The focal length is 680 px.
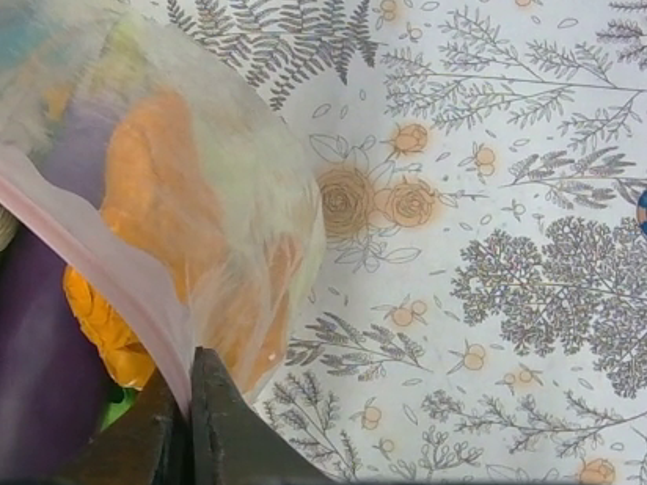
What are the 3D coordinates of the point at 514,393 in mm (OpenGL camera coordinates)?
(108, -88, -416)

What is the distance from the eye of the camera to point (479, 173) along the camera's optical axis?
0.429 m

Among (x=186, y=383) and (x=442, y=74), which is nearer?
(x=186, y=383)

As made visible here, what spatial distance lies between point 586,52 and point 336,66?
0.145m

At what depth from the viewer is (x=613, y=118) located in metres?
0.437

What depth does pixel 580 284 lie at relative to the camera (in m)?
0.425

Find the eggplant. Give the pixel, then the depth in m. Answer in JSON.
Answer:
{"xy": [35, 352], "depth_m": 0.153}

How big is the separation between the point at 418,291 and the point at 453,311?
0.023 metres

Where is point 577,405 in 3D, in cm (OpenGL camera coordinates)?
(14.2, -9.5, -41.7)

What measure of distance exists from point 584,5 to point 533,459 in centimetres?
26.8

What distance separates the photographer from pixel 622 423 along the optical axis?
0.418 m

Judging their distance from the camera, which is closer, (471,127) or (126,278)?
(126,278)

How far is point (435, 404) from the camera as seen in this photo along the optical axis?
41.3cm

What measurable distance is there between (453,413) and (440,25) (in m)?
0.232

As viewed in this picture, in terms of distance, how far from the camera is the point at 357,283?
16.44 inches

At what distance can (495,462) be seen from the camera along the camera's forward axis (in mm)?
411

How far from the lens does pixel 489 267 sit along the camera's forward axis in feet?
1.388

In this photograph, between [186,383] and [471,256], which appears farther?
[471,256]
